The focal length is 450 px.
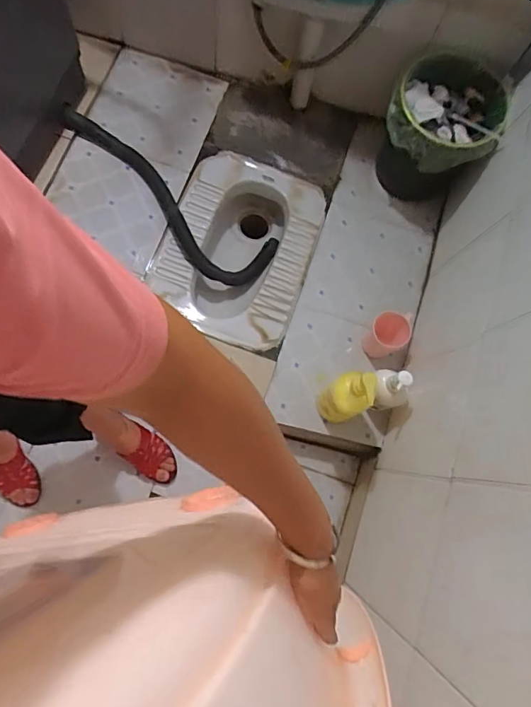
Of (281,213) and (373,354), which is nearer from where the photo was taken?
(373,354)

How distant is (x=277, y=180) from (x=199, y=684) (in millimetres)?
1153

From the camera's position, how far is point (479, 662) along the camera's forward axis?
0.535 metres

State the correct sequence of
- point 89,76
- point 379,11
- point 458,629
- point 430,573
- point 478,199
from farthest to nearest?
point 89,76 > point 478,199 > point 379,11 > point 430,573 > point 458,629

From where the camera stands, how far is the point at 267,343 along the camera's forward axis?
3.534 feet

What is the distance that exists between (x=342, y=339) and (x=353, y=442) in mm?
243

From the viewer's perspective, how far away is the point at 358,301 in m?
1.123

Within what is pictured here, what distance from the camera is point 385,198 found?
45.99 inches

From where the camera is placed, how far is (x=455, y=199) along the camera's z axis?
107.9 cm

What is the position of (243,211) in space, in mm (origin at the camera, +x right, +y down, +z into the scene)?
(-60, -395, 1257)

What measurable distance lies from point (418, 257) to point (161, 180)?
67.4 cm

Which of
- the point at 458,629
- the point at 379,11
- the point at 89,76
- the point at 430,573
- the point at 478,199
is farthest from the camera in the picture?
the point at 89,76

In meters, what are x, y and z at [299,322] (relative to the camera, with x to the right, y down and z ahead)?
(0.082, -0.073, 1.080)

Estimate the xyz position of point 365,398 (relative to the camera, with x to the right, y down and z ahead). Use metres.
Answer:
(0.191, 0.086, 0.863)

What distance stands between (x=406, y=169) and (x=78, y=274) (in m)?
1.063

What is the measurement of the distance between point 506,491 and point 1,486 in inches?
40.17

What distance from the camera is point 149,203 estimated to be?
1149 mm

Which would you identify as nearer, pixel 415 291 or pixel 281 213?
pixel 415 291

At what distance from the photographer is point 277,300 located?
1101 mm

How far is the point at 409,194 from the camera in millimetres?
1146

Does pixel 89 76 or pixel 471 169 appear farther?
pixel 89 76

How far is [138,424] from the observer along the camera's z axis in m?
1.081

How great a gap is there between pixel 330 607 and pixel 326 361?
68.4 centimetres
